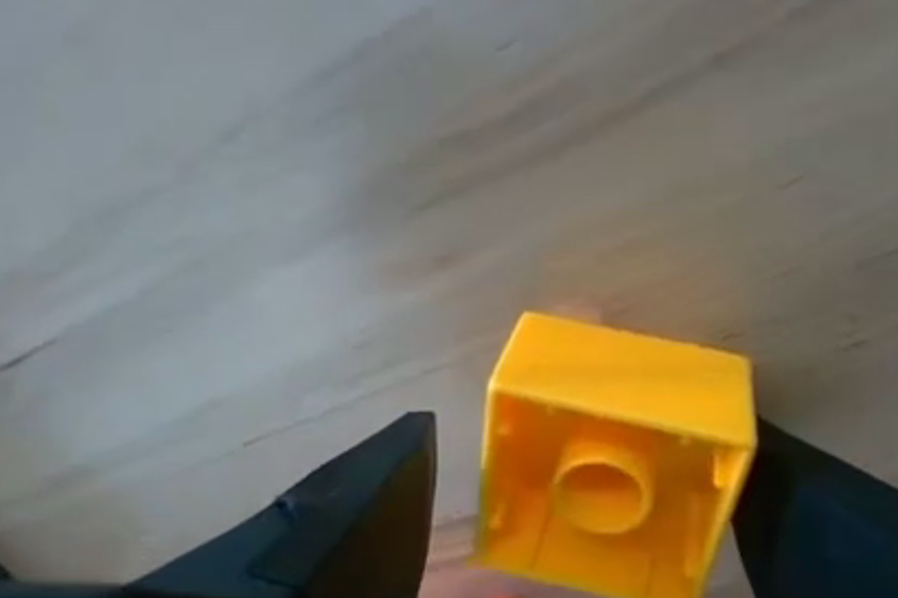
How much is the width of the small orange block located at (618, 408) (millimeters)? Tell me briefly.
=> roughly 31 mm
